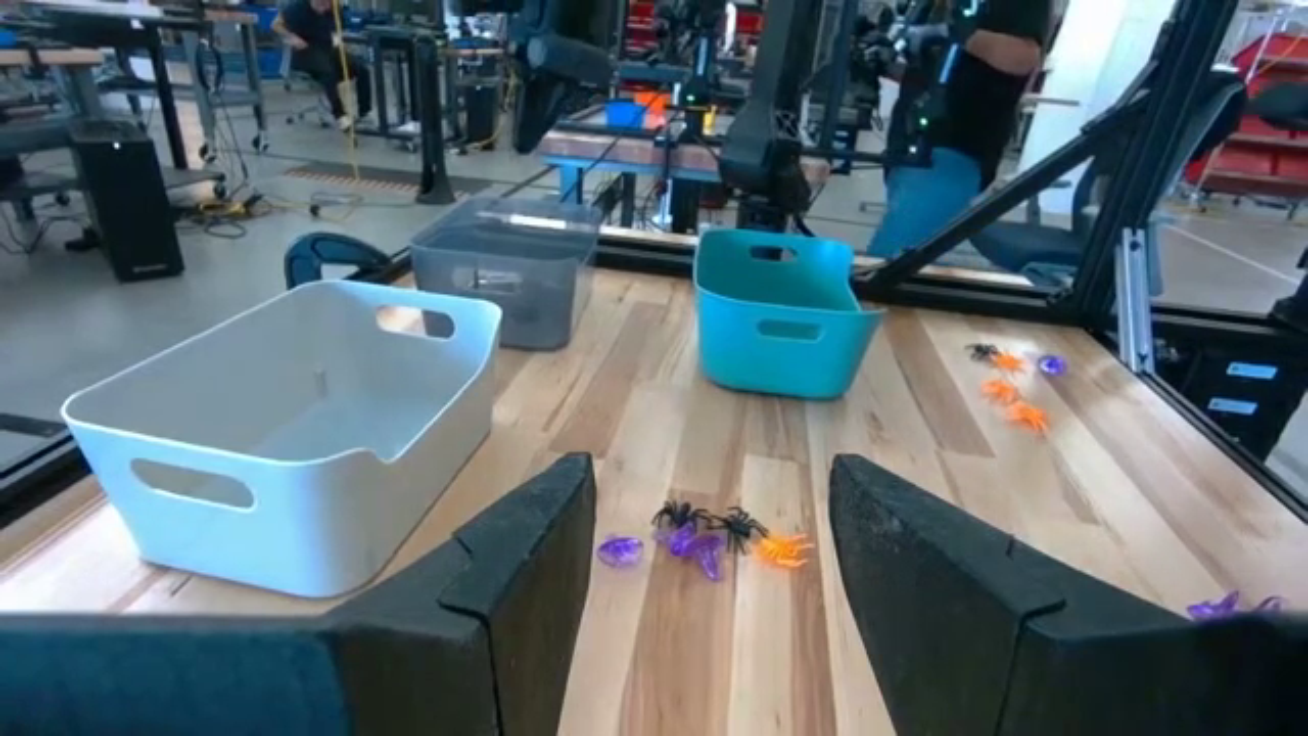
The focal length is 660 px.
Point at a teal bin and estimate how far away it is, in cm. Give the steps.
Location: (787, 328)
Opposite edges: (698, 304), (878, 327)
Size in pixels = √((878 − 698)² + (327 − 304)²) = 181 px
True size ≈ 13.1 cm
Depth = focal length × true size ÷ size in pixels = 660 × 13.1 ÷ 181 = 47.8 cm
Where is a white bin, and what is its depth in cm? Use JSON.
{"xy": [278, 440], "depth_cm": 40.6}
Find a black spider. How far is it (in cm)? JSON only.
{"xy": [738, 522], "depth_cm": 37.4}
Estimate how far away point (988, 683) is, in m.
0.07
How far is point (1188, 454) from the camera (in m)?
0.49
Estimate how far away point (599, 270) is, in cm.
75.8
